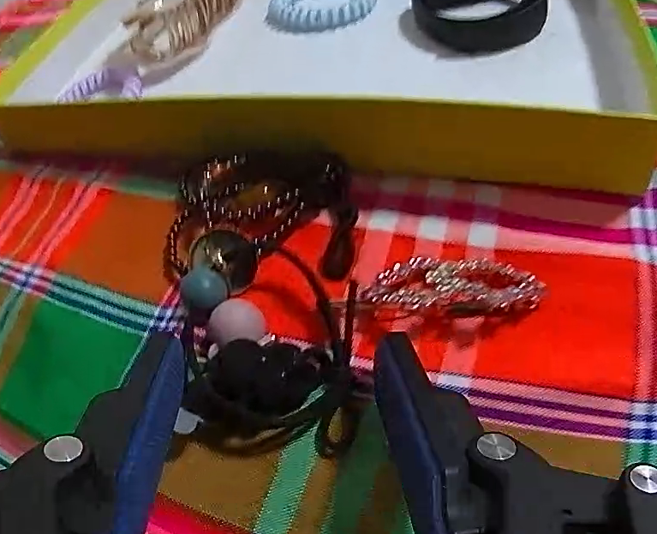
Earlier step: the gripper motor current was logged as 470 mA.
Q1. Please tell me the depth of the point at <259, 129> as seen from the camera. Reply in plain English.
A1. 16.7 cm or so.

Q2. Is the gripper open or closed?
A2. It is open.

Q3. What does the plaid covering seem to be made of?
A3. Woven fabric

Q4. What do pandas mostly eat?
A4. Pandas mostly eat bamboo.

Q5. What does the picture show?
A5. A gripper reaches toward a tangle of beaded and corded jewelry on a bright plaid cloth, with a beaded band to the right and a shallow box holding coils and a black band behind.

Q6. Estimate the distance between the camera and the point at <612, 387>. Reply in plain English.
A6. The point at <612, 387> sits about 11.9 cm away.

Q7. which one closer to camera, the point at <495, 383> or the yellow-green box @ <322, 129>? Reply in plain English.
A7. Going with the point at <495, 383>.

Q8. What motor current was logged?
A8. The logged gripper motor current was 470 mA.

